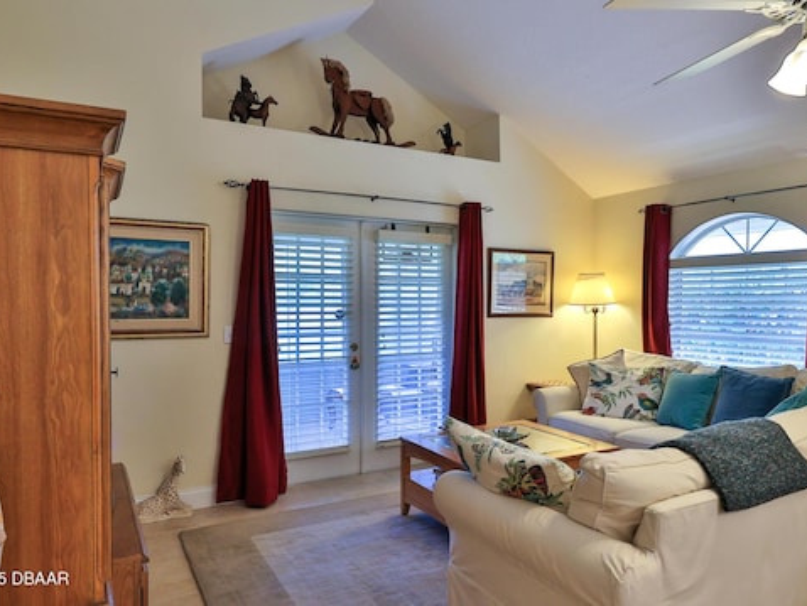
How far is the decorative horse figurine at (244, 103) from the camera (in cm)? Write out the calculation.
Opposite edges: (243, 74), (243, 123)
True size ≈ 34.5 cm
Size in the image = 123 - 74 = 49 px
Focal length ≈ 630 px
Depth = focal length * true size / size in the image = 630 * 34.5 / 49 = 443.6 cm
